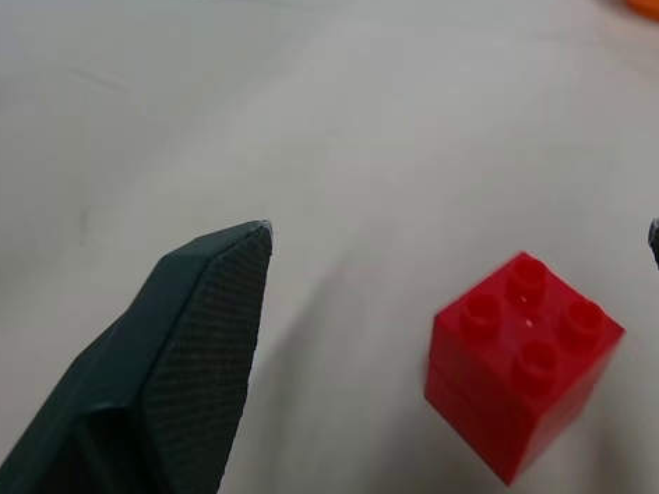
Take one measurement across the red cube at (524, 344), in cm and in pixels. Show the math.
True span: about 4.3 cm
Edge pixels: (450, 425), (576, 290)
Apparent span = sqrt((576 - 450)^2 + (425 - 290)^2) = 185 px
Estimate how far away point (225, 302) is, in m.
0.079
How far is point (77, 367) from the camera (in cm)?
6.0
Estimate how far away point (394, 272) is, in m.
0.162
